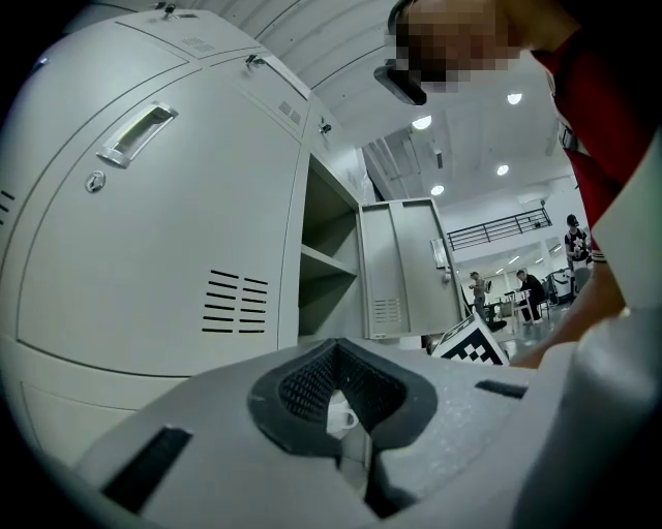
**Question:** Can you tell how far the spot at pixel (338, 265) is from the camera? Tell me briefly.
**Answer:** About 0.43 m.

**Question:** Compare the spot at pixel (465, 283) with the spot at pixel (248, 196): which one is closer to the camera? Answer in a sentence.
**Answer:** The spot at pixel (248, 196) is in front.

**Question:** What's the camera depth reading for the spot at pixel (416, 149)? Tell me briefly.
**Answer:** Approximately 3.84 m.

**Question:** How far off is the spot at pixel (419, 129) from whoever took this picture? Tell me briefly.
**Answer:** Maybe 3.27 m.

